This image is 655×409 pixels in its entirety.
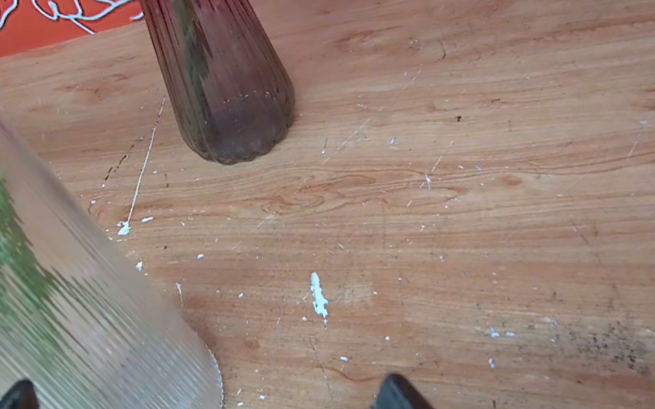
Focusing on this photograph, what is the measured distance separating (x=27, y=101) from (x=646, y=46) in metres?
0.646

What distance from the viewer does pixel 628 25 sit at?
0.394 m

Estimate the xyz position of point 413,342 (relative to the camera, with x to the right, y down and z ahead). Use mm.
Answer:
(39, 65, 277)

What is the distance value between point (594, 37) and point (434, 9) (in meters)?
0.130

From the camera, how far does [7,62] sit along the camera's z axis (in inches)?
26.60

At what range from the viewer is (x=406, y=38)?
0.447m

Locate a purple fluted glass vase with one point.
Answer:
(209, 35)

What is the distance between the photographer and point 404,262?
1.009 feet

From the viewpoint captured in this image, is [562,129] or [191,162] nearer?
[562,129]

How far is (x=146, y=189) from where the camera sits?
1.302 feet

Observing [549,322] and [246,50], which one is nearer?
[549,322]

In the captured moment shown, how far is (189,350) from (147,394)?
0.038 m

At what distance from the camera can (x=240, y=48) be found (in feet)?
1.115

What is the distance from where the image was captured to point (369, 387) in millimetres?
267

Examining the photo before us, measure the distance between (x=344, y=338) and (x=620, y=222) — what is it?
0.156 m

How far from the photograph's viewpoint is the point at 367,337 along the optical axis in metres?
0.283

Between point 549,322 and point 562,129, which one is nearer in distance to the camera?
point 549,322

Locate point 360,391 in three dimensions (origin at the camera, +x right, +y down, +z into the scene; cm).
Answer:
(1.2, 8.6, 26.7)
